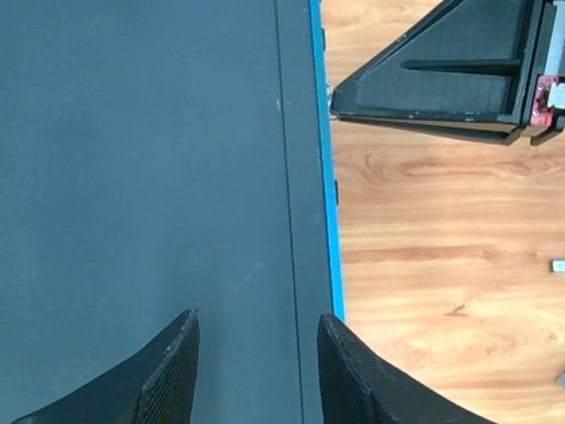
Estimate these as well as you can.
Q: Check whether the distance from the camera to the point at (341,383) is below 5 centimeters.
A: no
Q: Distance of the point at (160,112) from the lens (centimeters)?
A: 22.4 centimeters
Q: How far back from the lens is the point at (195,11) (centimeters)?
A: 23.8 centimeters
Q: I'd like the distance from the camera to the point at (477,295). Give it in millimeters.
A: 562 millimeters
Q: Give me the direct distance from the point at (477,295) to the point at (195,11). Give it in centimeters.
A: 44.5 centimeters
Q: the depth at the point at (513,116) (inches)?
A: 8.4 inches
